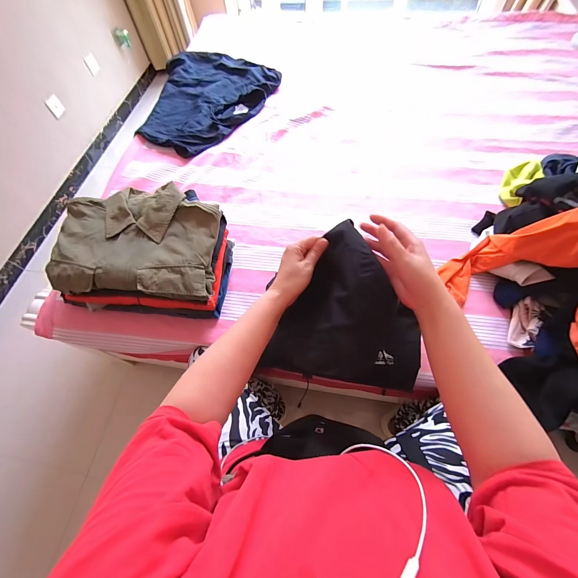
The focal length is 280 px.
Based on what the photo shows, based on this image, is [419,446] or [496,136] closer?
[419,446]

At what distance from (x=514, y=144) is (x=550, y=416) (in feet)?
3.319

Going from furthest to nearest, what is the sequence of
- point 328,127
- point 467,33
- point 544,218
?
point 467,33
point 328,127
point 544,218

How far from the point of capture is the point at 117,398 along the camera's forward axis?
1251 millimetres

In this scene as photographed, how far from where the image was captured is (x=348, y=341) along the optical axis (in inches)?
15.89

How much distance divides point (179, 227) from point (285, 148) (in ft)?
1.967

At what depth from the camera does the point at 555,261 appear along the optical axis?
64.3 cm

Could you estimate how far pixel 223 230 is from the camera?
757mm

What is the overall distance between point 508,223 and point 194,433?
874mm

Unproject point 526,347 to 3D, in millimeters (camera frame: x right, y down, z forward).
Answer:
(561, 139, 671)

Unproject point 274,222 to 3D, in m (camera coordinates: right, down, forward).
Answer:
(-0.046, -0.218, 0.926)

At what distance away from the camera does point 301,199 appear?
97.3 centimetres

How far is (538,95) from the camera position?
1.193 m

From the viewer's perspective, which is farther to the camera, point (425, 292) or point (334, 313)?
point (334, 313)

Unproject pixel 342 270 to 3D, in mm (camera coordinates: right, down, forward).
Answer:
(81, -28, 432)

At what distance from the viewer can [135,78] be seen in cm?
217.6

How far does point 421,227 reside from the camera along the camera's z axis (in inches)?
35.88

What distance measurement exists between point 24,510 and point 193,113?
72.91 inches

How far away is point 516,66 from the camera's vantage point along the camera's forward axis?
1.249 m

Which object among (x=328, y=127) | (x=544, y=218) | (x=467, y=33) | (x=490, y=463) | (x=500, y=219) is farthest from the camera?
(x=467, y=33)

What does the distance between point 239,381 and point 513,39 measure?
6.942ft

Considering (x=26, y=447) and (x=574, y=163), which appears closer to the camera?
(x=574, y=163)

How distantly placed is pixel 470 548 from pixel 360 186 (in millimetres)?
947
